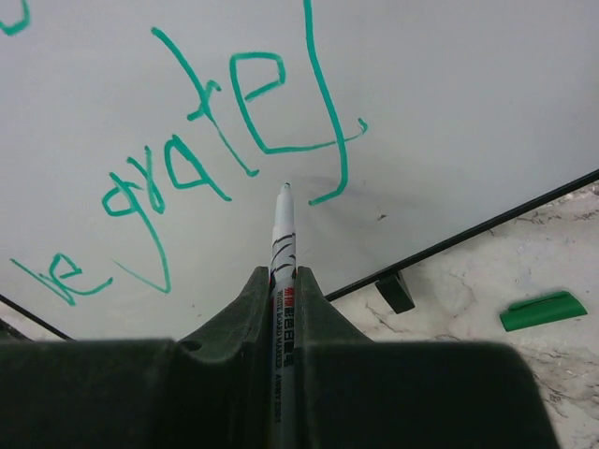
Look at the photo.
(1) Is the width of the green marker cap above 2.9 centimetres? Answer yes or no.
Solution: no
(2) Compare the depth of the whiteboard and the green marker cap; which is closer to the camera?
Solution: the whiteboard
